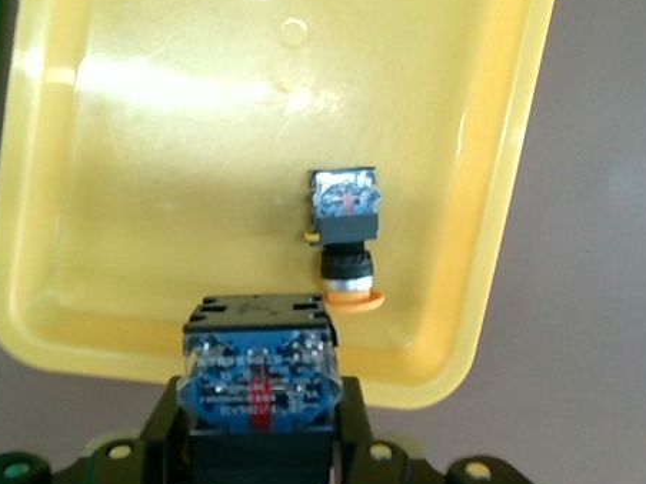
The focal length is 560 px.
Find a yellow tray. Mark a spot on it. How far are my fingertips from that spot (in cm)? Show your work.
Where the fingertips would meet: at (267, 410), depth ~ 16.4 cm
Yellow tray: at (237, 27), depth ~ 30.1 cm
Forward = object depth - fingertip depth = 30.1 - 16.4 = 13.7 cm
Right of the fingertips ~ -2.5 cm
Down from the fingertips ~ -15.9 cm
Distance = sqrt(forward**2 + right**2 + down**2) = sqrt(13.7**2 + (-2.5)**2 + (-15.9)**2) = 21.1 cm
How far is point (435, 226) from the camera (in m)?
0.33
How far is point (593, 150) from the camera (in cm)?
34.4
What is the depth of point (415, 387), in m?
0.32
